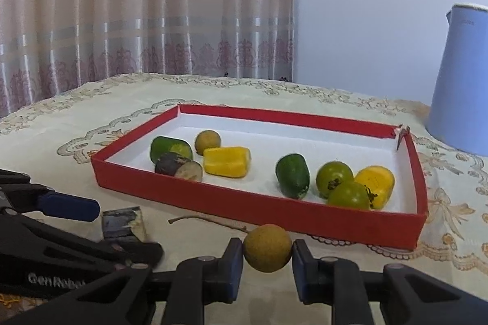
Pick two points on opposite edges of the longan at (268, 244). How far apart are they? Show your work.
True span ≈ 2.3 cm
Endpoints: (268, 224), (268, 273)
Span in pixels = 273 - 224 = 49 px
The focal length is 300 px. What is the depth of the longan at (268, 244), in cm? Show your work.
Depth = focal length * true span / span in pixels = 300 * 2.3 / 49 = 14.1 cm
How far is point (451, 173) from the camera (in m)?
0.329
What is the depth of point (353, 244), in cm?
22.3
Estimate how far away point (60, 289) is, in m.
0.100
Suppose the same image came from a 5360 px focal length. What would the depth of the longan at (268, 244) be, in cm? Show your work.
Depth = focal length * true span / span in pixels = 5360 * 2.3 / 49 = 251.6 cm
